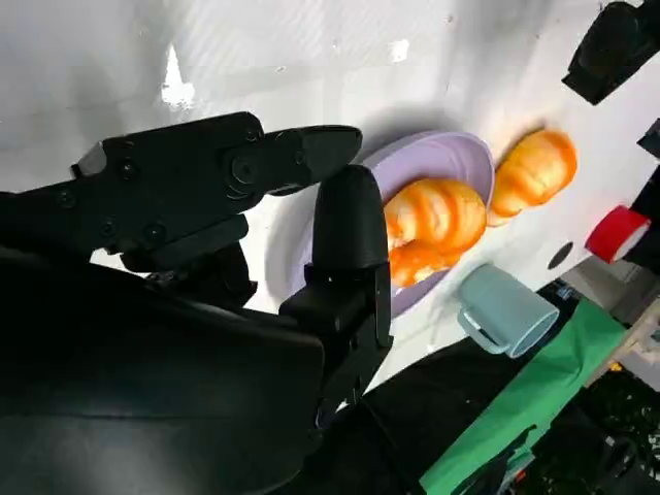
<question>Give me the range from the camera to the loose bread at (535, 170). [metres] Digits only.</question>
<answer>0.349</answer>
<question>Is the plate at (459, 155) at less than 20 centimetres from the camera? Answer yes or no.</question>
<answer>No</answer>
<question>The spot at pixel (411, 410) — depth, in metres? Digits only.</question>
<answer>0.833</answer>
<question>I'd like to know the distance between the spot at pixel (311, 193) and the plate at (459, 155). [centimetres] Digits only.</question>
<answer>12.0</answer>
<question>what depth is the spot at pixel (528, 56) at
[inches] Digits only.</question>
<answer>11.9</answer>
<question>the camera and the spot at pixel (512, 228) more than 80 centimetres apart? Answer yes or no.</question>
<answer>No</answer>
